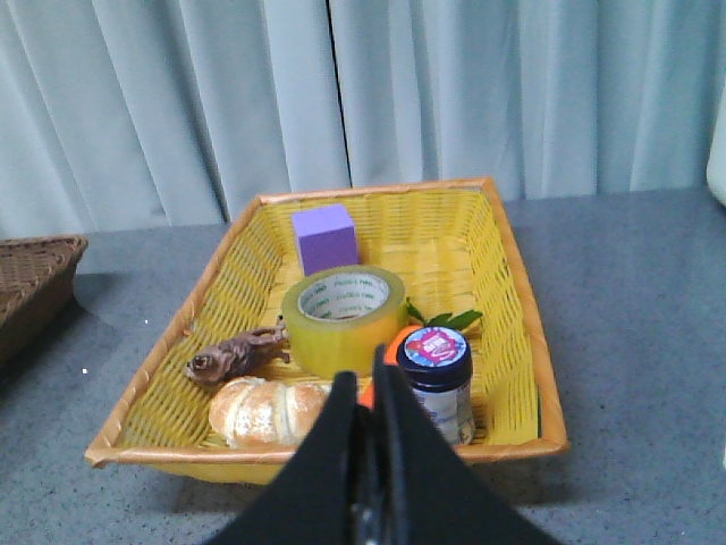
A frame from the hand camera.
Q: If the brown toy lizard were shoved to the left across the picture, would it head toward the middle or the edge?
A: the edge
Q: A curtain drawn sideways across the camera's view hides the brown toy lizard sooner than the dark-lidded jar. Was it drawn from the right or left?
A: left
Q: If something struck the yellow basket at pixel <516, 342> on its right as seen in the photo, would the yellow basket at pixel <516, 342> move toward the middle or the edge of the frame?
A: the middle
